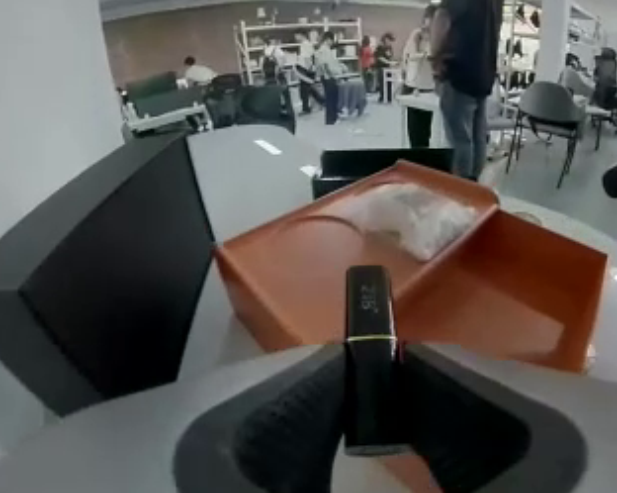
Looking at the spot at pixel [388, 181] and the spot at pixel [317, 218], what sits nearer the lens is the spot at pixel [317, 218].
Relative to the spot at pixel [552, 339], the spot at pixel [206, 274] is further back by 5.7in.
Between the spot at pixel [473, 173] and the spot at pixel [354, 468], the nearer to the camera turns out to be the spot at pixel [354, 468].
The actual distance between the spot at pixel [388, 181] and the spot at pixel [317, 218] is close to 4.2in.
